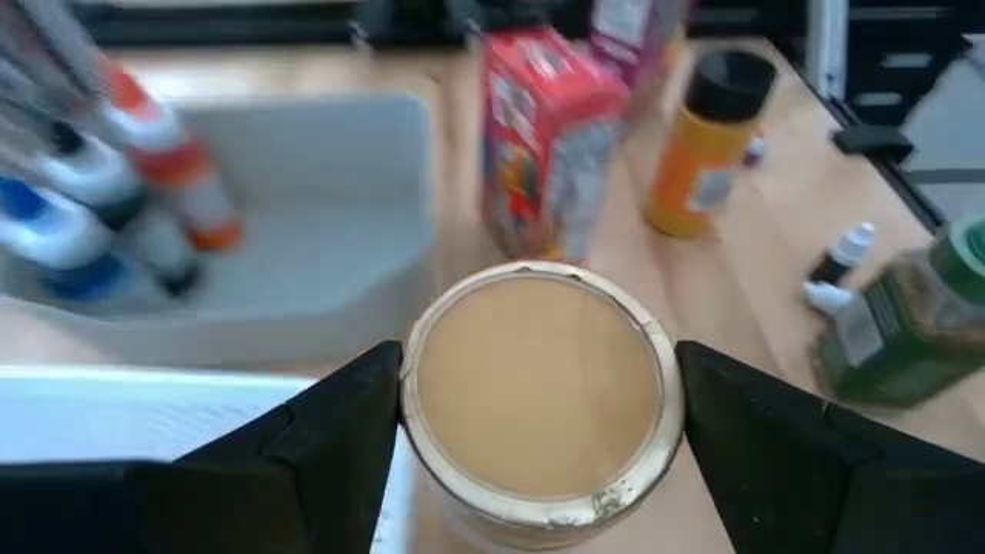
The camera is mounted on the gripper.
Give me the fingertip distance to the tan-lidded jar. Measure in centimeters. 0.9
